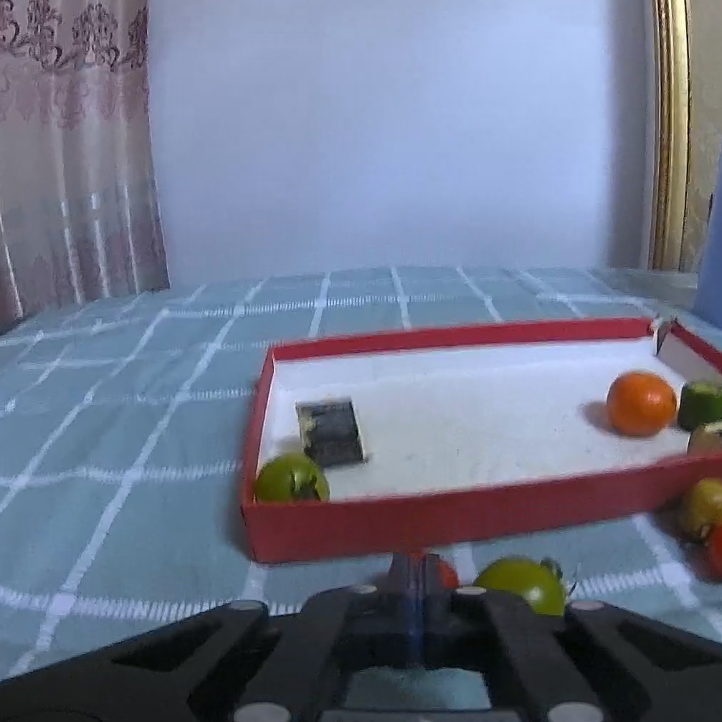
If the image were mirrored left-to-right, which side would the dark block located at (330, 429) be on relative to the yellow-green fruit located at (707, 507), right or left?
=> right
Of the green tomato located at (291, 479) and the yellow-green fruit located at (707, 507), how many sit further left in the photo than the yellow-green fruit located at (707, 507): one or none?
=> one
